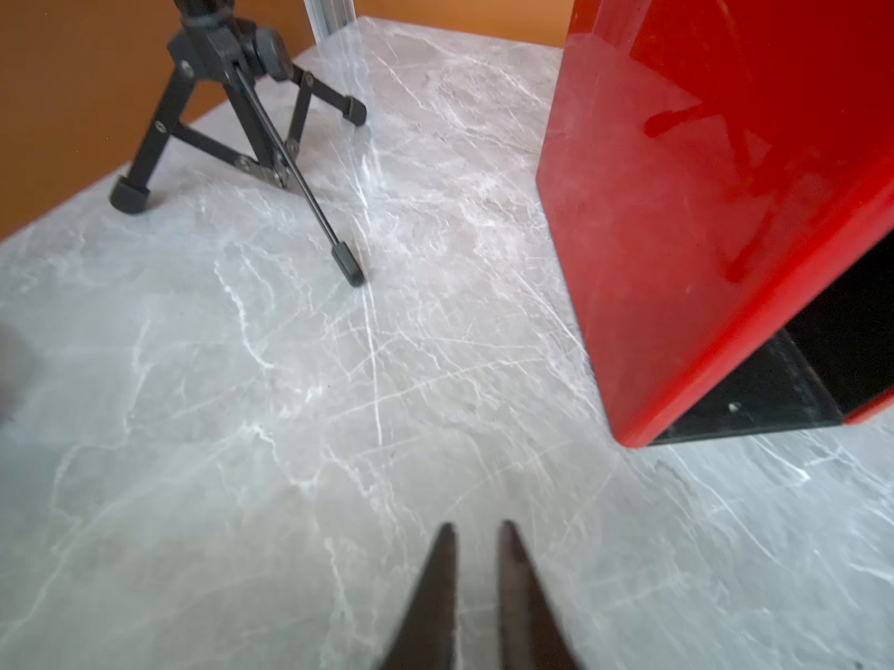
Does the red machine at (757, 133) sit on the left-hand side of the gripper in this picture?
No.
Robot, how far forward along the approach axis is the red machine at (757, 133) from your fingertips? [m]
0.028 m.
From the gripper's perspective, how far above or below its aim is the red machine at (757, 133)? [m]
0.087 m up.
